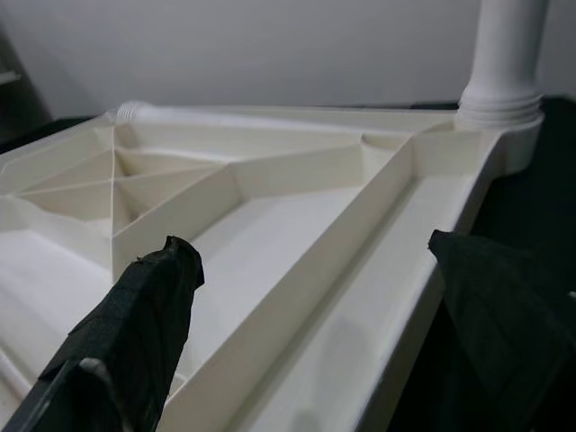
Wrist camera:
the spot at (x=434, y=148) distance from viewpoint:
26.7 cm
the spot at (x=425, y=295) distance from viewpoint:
15.7 cm
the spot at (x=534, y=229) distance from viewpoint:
22.0 cm
